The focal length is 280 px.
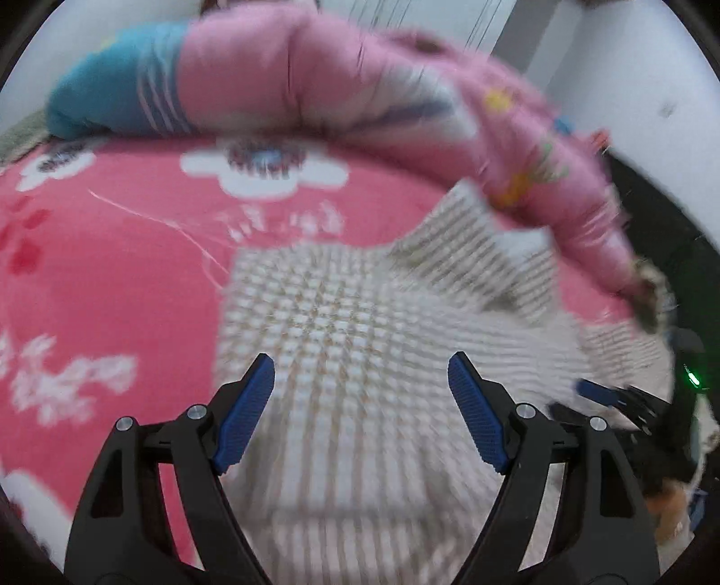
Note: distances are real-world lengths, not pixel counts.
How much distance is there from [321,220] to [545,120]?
523mm

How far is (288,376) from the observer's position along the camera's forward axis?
0.15 m

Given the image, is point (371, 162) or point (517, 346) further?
point (371, 162)

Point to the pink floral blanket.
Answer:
[112,252]

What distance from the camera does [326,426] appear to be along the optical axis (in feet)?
0.44

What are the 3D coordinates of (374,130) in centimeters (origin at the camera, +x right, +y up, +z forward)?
(2.0, 25.0, 39.2)

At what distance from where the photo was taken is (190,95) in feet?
0.89

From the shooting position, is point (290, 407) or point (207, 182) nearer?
point (290, 407)

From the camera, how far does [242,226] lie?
0.686 feet

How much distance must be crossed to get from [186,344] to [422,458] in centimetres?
15.8

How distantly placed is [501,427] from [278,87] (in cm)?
45.1

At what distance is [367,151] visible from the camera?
407mm

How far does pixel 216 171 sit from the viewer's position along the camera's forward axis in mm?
251

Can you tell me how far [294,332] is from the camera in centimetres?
16.5

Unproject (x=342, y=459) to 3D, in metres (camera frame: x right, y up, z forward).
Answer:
(-0.010, -0.091, 0.125)

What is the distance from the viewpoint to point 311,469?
0.380ft

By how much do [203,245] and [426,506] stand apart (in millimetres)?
229

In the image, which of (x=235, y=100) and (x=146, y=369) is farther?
(x=235, y=100)
